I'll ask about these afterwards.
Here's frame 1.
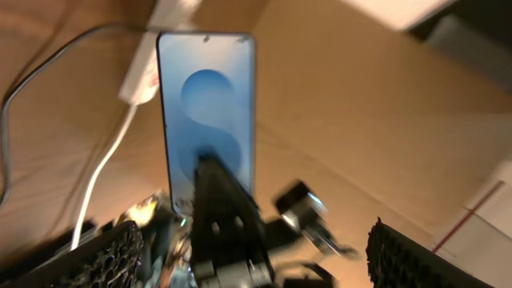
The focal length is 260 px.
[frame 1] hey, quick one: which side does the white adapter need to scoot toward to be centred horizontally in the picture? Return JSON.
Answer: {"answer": "right"}
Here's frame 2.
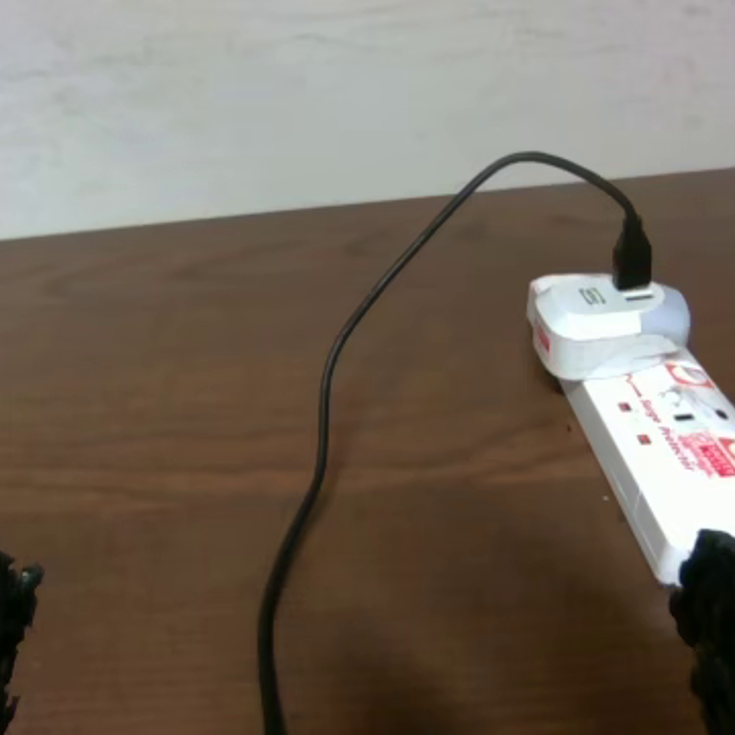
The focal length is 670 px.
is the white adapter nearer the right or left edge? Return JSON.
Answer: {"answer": "right"}
